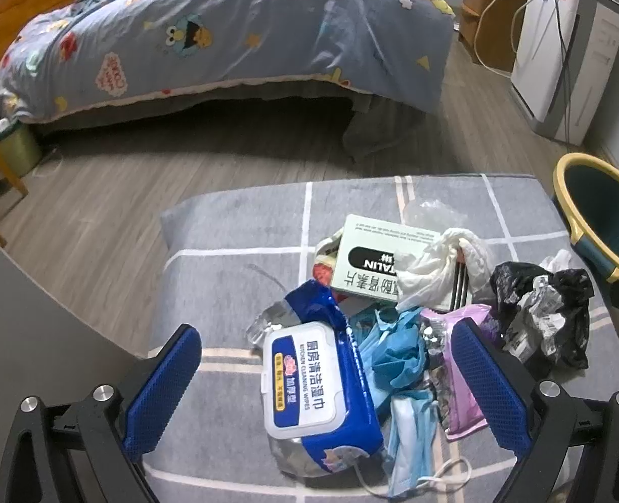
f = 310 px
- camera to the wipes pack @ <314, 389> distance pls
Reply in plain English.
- Looks like 21.0 cm.
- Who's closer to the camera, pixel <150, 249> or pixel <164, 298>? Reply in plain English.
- Pixel <164, 298>, it seems.
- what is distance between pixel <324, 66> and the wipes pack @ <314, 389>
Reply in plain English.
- About 63.8 cm, straight-line.
